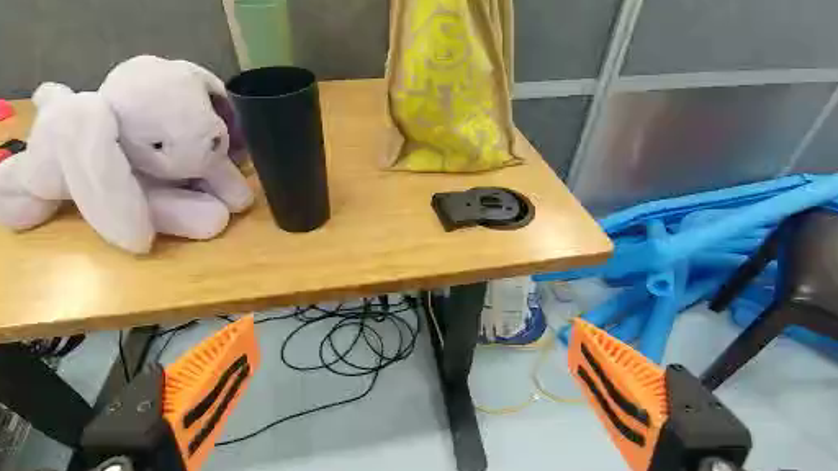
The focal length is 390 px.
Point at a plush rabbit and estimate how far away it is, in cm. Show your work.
Position in the image: (128, 161)
Edges: (93, 92), (129, 252)
Size in pixels = √((129 − 93)² + (252 − 92)²) = 164 px
Actual size ≈ 15.4 cm
Depth = focal length × actual size ÷ size in pixels = 390 × 15.4 ÷ 164 = 36.6 cm
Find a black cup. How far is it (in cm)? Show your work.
Position in the image: (280, 151)
Edges: (266, 68), (319, 226)
Size in pixels = √((319 − 266)² + (226 − 68)²) = 167 px
Actual size ≈ 17.8 cm
Depth = focal length × actual size ÷ size in pixels = 390 × 17.8 ÷ 167 = 41.6 cm
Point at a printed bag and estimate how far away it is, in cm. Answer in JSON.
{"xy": [450, 38], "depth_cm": 42.6}
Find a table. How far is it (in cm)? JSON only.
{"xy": [341, 234], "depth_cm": 46.9}
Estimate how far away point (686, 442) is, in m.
0.082
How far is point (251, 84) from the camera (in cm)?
41.0
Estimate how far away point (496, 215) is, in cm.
48.4
